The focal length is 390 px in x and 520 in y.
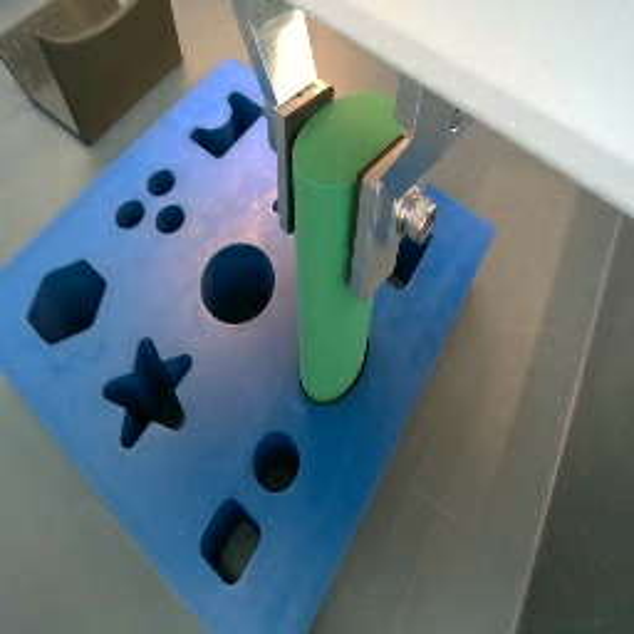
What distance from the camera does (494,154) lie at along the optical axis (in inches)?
13.50

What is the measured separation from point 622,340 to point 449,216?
138mm

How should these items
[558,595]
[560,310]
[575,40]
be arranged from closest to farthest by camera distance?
1. [575,40]
2. [558,595]
3. [560,310]

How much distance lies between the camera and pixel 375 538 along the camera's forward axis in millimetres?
221

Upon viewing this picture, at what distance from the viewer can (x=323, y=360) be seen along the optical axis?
179 mm

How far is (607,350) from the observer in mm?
269

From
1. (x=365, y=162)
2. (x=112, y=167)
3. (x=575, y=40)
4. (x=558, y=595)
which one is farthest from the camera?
(x=112, y=167)

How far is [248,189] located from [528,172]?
24.7 cm

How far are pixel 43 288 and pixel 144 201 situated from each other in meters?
0.070

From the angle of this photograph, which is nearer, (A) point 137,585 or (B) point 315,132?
(B) point 315,132

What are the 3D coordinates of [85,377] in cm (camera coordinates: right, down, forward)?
(-11.7, 2.3, 20.1)

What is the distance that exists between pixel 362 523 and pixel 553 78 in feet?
0.655

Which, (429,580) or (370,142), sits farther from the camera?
(429,580)

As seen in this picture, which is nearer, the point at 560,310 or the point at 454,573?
the point at 454,573

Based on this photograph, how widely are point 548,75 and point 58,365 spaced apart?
0.228 m

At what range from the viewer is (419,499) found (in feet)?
0.754

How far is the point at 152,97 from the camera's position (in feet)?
1.180

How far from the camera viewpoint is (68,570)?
21.1 cm

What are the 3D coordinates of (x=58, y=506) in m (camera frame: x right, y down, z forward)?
(-0.146, 0.082, 0.223)

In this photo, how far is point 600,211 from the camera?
1.050ft

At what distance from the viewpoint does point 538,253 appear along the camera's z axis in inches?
11.86

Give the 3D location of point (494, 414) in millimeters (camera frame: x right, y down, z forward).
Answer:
(120, 46, 251)

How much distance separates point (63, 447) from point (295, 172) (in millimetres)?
155
